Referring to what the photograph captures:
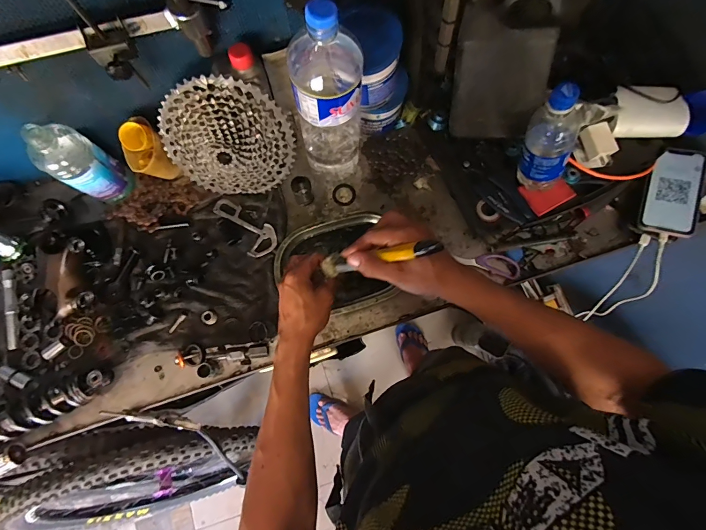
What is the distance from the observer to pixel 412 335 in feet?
4.510

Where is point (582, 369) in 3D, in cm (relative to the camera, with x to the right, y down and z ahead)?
(25.2, 11.4, 39.5)

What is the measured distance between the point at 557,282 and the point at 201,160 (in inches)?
40.66

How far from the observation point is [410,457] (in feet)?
1.375

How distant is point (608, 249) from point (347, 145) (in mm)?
475

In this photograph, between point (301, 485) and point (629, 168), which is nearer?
point (301, 485)

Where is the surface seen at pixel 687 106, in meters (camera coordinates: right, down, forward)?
(0.505, -0.240, 0.542)

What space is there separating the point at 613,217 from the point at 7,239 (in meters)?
1.006

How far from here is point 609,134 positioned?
563mm

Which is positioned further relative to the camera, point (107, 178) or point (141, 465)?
point (141, 465)

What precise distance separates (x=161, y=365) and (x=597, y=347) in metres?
0.601

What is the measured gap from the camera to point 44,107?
496 mm

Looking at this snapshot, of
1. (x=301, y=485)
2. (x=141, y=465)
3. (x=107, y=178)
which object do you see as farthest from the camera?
(x=141, y=465)

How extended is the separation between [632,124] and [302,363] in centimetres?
60.1

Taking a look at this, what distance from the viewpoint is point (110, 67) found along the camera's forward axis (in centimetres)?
39.9

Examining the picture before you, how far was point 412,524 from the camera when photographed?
0.396 m

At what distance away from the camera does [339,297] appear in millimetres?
595

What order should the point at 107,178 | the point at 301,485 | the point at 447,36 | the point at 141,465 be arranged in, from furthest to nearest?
the point at 141,465 > the point at 107,178 > the point at 447,36 > the point at 301,485

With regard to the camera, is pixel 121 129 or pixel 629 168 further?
pixel 629 168

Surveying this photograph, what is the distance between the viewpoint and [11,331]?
574 mm

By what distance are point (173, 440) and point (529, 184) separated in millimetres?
868

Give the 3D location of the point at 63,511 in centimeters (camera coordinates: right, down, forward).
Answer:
(-79.4, 67.5, 99.3)

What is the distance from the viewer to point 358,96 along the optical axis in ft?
1.414
